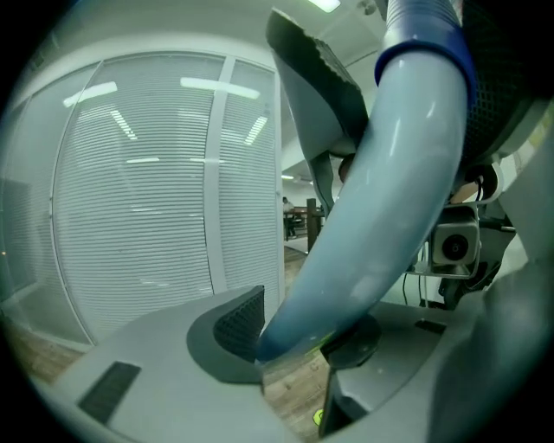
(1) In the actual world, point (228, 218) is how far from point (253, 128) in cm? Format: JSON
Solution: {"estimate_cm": 71.4}
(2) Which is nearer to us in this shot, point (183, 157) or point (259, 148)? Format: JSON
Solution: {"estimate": "point (183, 157)"}
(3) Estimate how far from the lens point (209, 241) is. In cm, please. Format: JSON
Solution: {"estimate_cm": 77.2}
